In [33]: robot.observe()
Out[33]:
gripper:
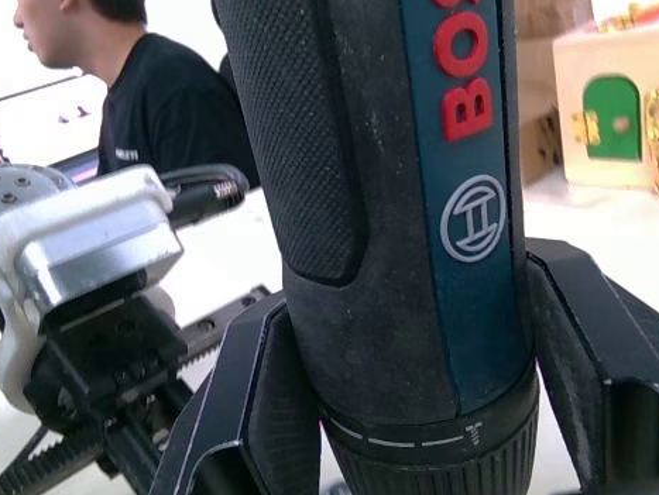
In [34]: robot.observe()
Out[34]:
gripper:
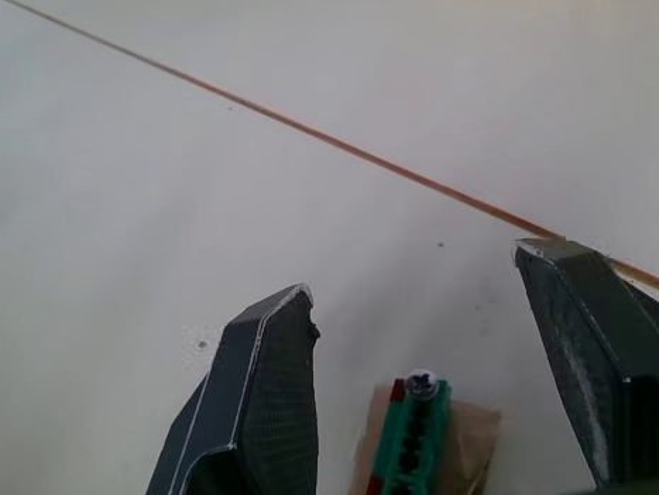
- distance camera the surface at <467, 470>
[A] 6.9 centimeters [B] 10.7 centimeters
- B
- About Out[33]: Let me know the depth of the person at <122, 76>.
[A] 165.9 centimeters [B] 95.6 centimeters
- B
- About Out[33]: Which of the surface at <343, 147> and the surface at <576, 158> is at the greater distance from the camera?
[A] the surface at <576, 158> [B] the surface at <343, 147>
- A
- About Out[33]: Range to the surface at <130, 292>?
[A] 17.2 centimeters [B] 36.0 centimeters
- A
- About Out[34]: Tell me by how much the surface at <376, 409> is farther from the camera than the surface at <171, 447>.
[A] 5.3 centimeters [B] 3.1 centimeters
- A
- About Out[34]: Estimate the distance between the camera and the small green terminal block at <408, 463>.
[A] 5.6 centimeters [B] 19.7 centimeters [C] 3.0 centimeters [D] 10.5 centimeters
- D
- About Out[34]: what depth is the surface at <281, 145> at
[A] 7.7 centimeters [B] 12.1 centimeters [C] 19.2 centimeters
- C
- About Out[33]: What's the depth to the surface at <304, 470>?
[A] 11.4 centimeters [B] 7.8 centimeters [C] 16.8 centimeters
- B
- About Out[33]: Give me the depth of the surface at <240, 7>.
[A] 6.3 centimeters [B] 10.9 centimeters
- A
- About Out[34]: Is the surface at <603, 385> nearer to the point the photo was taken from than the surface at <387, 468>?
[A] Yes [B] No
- A
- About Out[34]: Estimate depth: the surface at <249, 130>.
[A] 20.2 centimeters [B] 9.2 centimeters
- A
